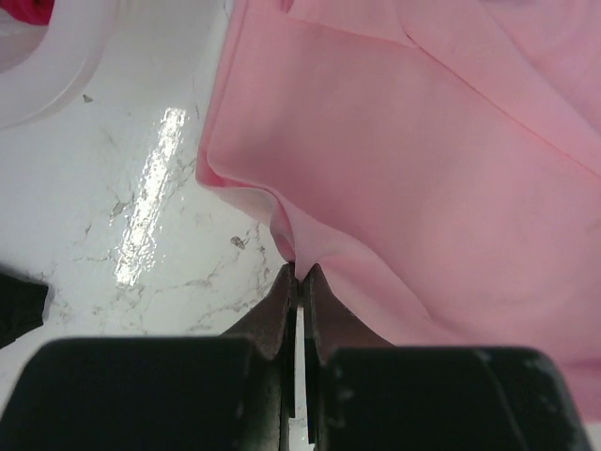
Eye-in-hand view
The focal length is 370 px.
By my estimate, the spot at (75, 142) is 8 in from the camera.
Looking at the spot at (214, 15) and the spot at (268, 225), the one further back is the spot at (268, 225).
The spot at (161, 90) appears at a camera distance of 8 in.
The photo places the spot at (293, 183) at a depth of 9 in.
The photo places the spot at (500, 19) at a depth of 9 in.
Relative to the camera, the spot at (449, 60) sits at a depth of 9 in.
